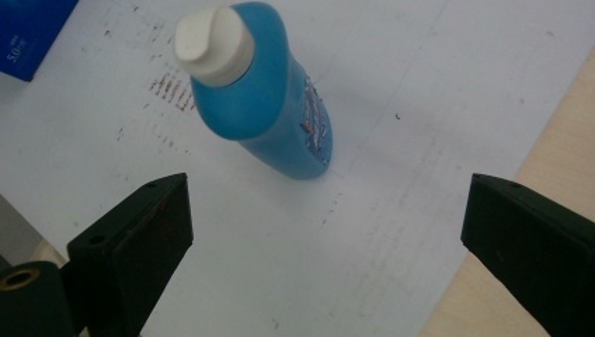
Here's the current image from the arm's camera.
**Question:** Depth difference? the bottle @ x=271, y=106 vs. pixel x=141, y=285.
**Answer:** Roughly 0.083 metres.

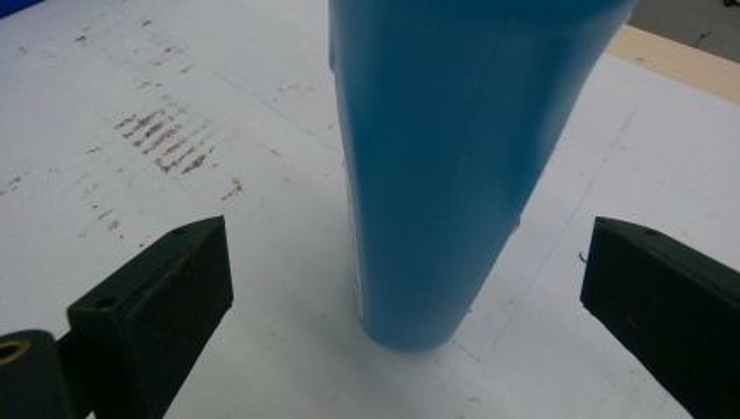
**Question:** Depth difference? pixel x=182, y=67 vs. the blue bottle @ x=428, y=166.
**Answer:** Roughly 0.211 metres.

